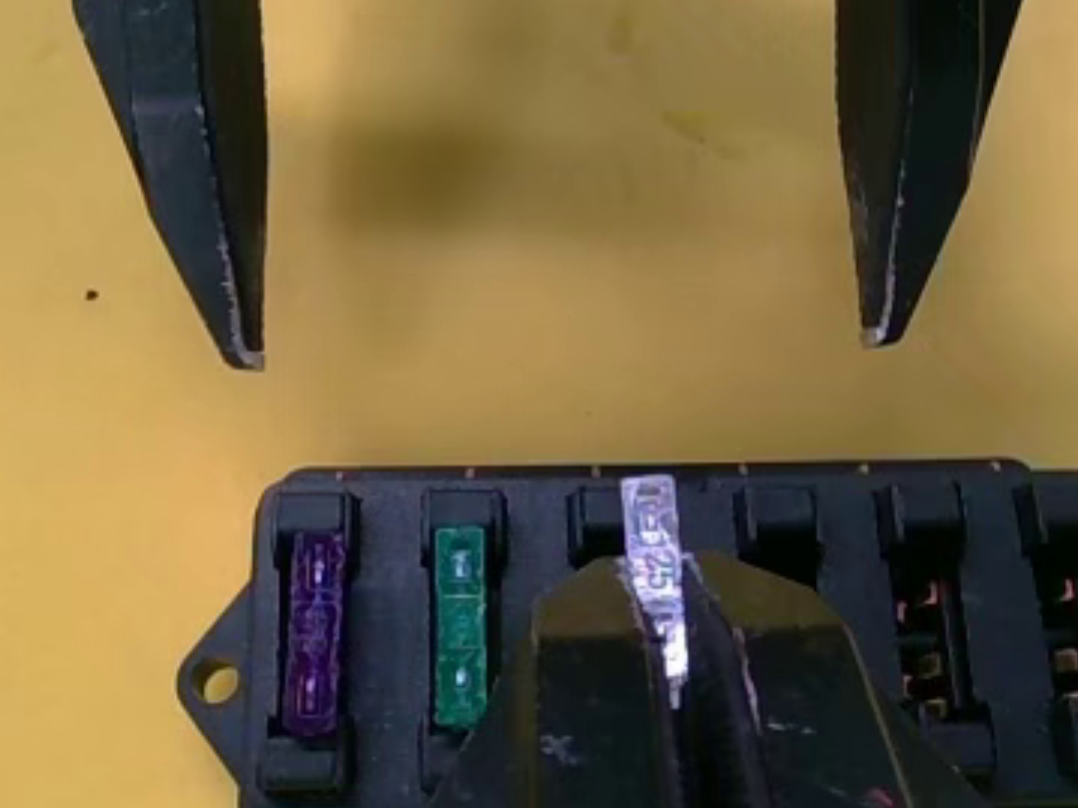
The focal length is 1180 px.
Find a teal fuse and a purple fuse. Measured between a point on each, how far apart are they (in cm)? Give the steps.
Teal fuse: at (454, 542), depth ≈ 12.0 cm
Purple fuse: at (316, 608), depth ≈ 11.8 cm
Gap across the image ≈ 1.5 cm
Depth gap = 12.0 − 11.8 = 0.2 cm
Distance = √(gap across the image² + depth gap²) = √(1.5² + 0.2²) = 1.5 cm
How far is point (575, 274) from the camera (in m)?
0.16
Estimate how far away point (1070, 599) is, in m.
0.12
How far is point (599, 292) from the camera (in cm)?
16.3
